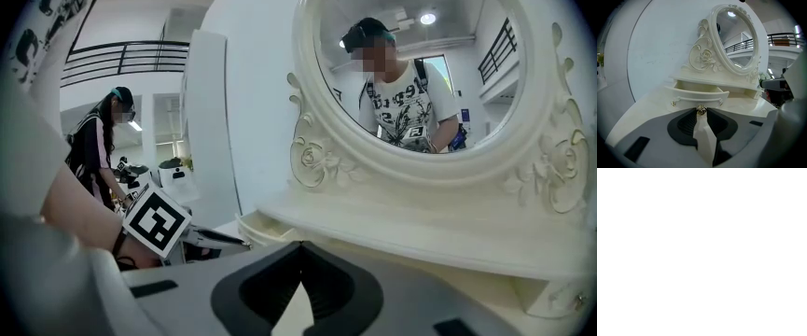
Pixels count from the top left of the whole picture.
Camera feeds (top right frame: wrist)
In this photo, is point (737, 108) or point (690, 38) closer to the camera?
point (737, 108)

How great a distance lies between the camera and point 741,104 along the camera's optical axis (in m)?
0.229

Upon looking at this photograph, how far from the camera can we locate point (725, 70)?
0.289 meters

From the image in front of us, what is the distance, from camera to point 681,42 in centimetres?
23.1

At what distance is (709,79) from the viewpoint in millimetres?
287

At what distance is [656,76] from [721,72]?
0.437 metres

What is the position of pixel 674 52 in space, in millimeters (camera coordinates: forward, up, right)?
(245, 189, -167)

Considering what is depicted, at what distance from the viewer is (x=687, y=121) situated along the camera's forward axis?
6.3 centimetres

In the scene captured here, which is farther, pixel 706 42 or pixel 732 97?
pixel 732 97

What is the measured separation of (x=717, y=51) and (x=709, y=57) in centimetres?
6.0

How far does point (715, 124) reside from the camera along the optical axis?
6.4 cm

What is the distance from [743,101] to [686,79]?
1.175 ft

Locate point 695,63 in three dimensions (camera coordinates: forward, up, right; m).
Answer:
(0.240, 0.103, -0.035)

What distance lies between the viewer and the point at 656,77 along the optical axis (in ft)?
0.883

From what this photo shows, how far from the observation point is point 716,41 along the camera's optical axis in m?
0.207

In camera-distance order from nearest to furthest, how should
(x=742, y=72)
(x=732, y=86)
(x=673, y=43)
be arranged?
(x=732, y=86) → (x=673, y=43) → (x=742, y=72)

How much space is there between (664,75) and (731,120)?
0.375m
